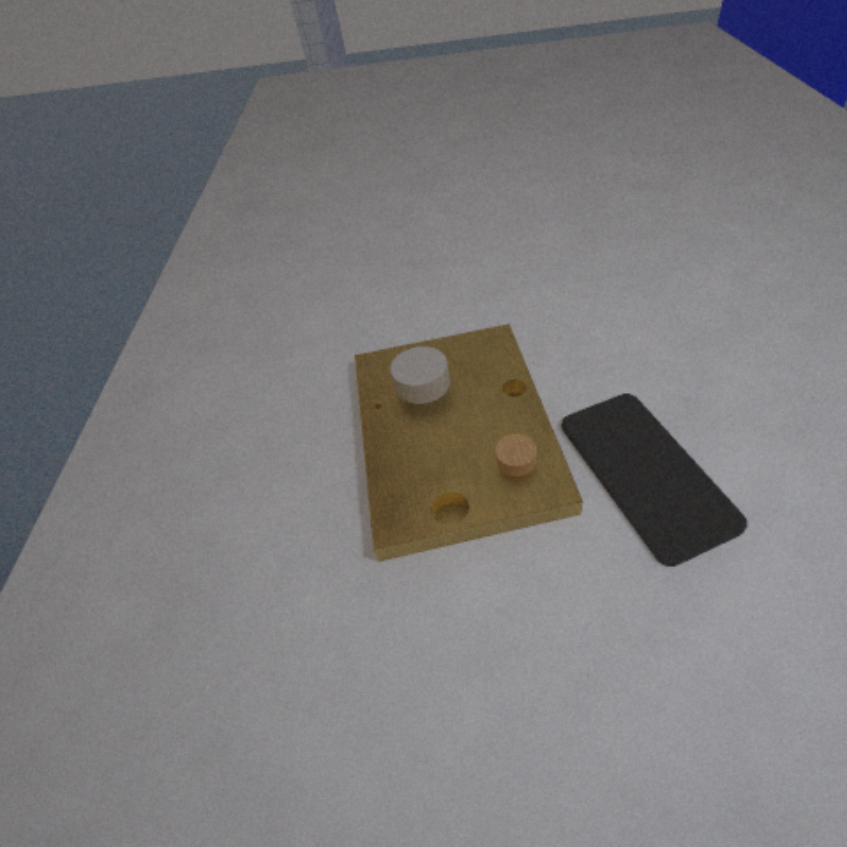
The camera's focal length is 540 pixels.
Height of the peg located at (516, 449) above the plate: 1.3 cm
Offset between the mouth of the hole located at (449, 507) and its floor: 1.5 cm
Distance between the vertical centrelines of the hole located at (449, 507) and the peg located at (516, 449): 6.4 cm
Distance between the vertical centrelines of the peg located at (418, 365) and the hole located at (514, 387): 8.0 cm
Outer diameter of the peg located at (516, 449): 3.1 cm
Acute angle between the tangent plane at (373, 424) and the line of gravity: 90°
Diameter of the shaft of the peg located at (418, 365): 4.8 cm
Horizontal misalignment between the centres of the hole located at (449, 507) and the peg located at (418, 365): 13.2 cm
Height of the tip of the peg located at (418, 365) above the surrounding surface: 2.2 cm
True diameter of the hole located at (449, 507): 2.8 cm
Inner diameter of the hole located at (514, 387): 2.1 cm
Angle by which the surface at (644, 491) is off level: 0°
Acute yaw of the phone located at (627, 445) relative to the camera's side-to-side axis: 70°
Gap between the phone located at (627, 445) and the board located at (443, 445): 1.1 cm
